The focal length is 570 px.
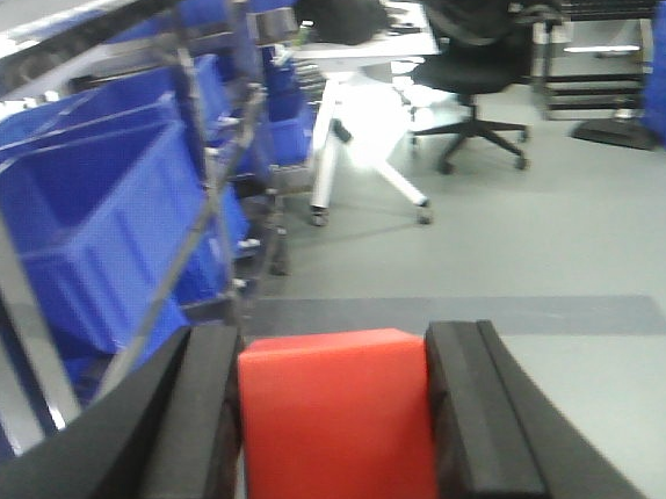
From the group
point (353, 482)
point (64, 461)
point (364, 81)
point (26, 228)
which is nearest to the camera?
point (64, 461)

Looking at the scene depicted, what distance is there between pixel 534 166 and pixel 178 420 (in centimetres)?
282.7

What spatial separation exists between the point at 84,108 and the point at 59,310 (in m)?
0.969

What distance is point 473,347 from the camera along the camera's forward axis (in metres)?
0.099

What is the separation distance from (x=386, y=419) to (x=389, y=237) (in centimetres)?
217.6

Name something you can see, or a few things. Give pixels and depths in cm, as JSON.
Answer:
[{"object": "plain red block", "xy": [331, 428], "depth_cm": 10.0}]

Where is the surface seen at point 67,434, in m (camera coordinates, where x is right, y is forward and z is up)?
(-0.036, 0.079, -0.025)

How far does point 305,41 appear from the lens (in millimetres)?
2059

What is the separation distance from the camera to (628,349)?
1.634 meters

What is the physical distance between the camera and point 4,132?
1632mm

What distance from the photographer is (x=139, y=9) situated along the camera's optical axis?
2.839 feet

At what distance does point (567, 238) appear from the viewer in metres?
2.147

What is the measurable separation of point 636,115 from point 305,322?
7.518 ft

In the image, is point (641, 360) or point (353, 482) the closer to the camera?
point (353, 482)

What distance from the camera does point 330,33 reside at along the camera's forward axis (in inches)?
78.21

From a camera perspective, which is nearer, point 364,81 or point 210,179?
point 210,179

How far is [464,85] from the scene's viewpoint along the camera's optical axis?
2.476 m

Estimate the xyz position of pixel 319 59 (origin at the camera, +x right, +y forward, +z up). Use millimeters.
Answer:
(-47, 1977, 665)
